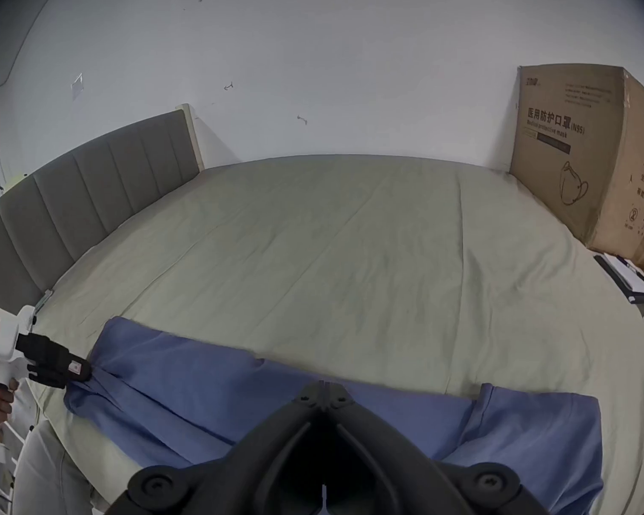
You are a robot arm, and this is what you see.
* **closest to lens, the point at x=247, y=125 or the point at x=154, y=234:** The point at x=154, y=234.
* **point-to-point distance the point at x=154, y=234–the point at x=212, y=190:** 28.2 cm.
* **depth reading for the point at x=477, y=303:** 27.6 cm.
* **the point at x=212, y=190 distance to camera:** 77.2 cm.
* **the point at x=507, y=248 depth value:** 37.2 cm.
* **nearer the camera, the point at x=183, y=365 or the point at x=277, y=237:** The point at x=183, y=365.
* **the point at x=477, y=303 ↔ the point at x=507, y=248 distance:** 19.0 cm.
